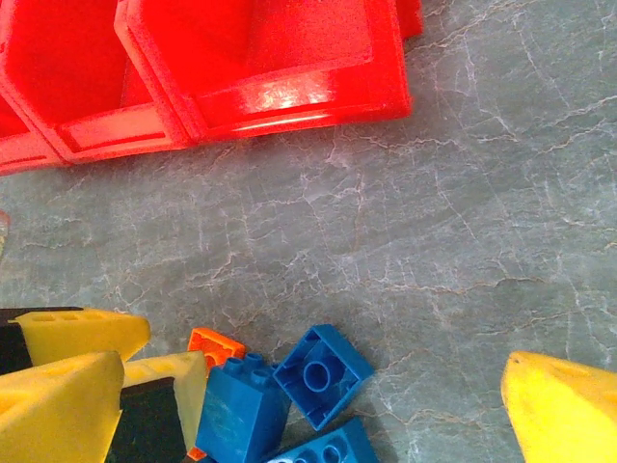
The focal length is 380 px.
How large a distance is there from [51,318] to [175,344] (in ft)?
0.231

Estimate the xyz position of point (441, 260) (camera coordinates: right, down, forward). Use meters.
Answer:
(0.058, 0.015, 0.170)

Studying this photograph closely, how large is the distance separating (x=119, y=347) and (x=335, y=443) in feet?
0.420

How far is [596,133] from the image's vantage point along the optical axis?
0.150m

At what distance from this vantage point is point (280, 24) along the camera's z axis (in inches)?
9.11

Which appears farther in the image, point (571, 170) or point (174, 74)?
point (174, 74)

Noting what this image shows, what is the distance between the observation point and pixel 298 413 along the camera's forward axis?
0.622ft

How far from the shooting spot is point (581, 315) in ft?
0.471

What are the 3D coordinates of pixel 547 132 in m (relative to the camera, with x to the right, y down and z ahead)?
(0.100, -0.041, 0.158)

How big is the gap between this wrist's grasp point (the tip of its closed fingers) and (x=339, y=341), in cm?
8.2

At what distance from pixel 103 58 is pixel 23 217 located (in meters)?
0.169

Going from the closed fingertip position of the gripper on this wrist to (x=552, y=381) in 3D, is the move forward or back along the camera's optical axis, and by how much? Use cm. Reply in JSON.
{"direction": "back", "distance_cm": 1.8}

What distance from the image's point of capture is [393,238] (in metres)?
0.182

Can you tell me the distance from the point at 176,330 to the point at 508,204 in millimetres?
199

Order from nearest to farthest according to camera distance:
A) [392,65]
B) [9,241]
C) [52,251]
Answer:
[392,65], [52,251], [9,241]

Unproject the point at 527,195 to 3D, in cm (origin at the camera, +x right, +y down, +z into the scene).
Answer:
(9.1, -1.4, 15.8)

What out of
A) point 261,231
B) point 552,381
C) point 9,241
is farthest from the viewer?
point 9,241

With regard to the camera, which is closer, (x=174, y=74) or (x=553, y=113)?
(x=553, y=113)

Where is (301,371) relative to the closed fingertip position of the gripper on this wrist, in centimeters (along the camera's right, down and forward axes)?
(-0.6, 3.2, 8.2)

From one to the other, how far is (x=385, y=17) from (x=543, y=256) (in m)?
0.112

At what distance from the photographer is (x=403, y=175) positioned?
184 mm

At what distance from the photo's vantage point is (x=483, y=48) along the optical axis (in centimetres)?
17.6

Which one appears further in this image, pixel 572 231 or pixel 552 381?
pixel 572 231

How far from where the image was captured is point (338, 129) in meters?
0.205

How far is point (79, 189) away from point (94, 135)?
8.7 cm

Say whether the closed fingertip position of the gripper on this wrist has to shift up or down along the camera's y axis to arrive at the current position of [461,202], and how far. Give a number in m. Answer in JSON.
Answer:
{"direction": "up", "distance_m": 0.047}

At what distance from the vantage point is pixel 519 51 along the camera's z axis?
0.553 feet
